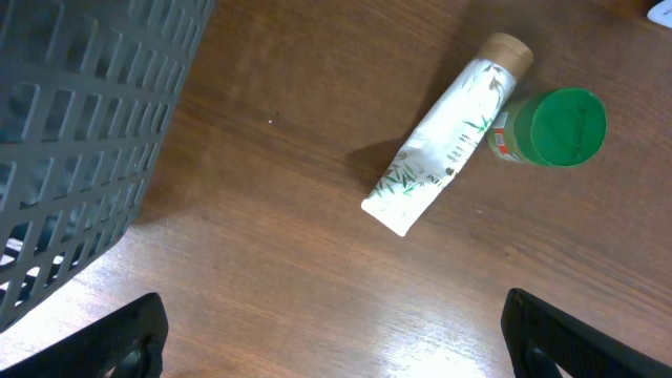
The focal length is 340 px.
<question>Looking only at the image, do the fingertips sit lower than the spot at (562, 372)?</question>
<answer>No.</answer>
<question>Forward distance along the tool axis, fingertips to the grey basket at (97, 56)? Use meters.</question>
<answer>Estimated 0.119 m.</answer>
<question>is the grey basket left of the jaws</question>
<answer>Yes</answer>
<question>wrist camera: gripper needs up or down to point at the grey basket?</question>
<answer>Camera frame says up.</answer>
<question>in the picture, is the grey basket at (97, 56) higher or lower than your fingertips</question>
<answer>The grey basket at (97, 56) is higher in the picture.</answer>
